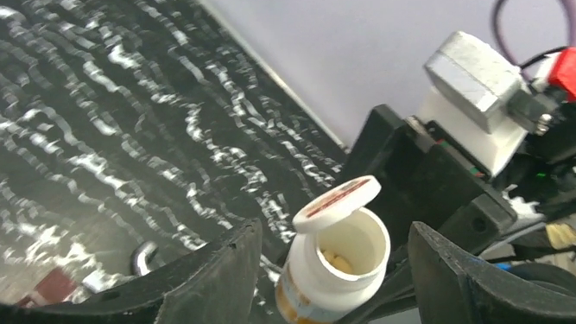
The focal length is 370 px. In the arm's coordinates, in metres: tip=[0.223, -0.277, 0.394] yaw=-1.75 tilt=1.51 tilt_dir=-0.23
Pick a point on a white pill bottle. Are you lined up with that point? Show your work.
White pill bottle: at (333, 271)
Spot straight below the gripper: (315, 238)
Gap right in the image ~ 0.015 m
Gap up in the image ~ -0.009 m
Image right, in the arm's axes = (cos(yaw), sin(yaw)) = (cos(-1.75), sin(-1.75)) = (-0.178, -0.984)
Image up, in the arm's axes = (-sin(yaw), cos(yaw)) = (0.984, -0.178)
Move = gap right * image right + gap up * image up = 0.015 * (-0.178, -0.984) + (-0.009) * (0.984, -0.178) = (-0.012, -0.013) m
Goal = tip + move = (0.223, -0.277) + (-0.012, -0.013) = (0.211, -0.290) m
Length of the move = sqrt((-0.012)**2 + (-0.013)**2) = 0.018 m
Lined up (within 0.02 m)? 0.018 < 0.02, so yes
